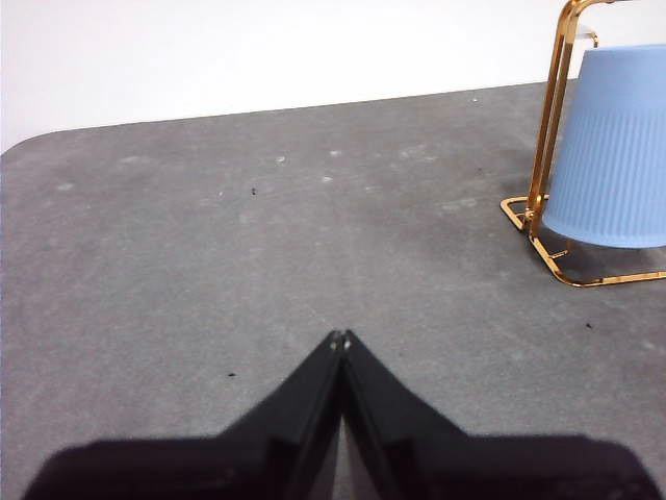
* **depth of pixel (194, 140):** 61.9 cm
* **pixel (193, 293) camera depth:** 34.5 cm
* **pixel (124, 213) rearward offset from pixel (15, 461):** 21.5 cm
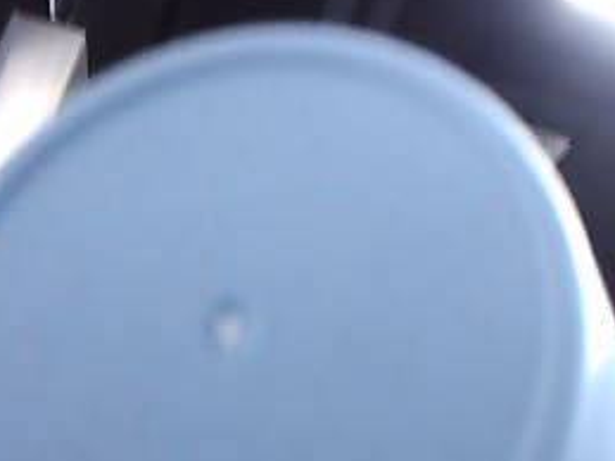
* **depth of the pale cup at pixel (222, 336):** 8.0 cm
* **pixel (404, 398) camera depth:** 7.4 cm
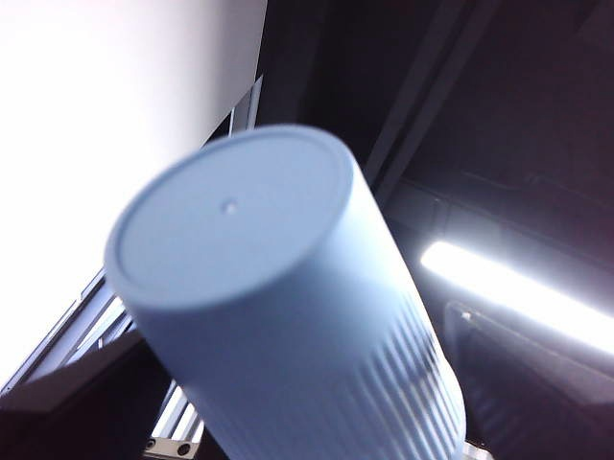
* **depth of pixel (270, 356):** 8.7 cm
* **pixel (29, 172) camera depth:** 94.9 cm
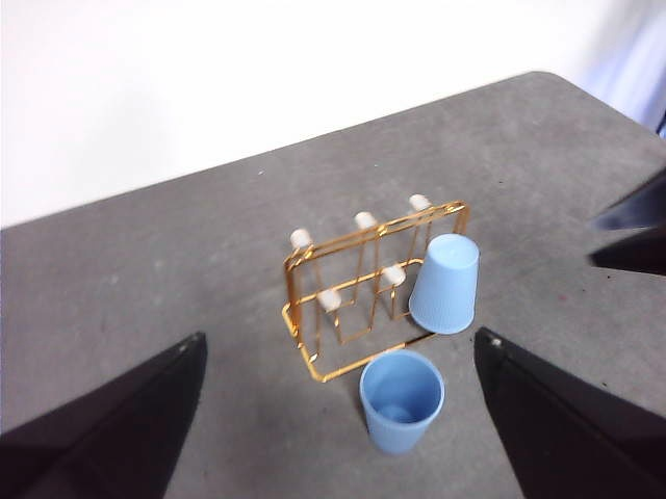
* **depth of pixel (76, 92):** 68.5 cm
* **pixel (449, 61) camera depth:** 96.8 cm
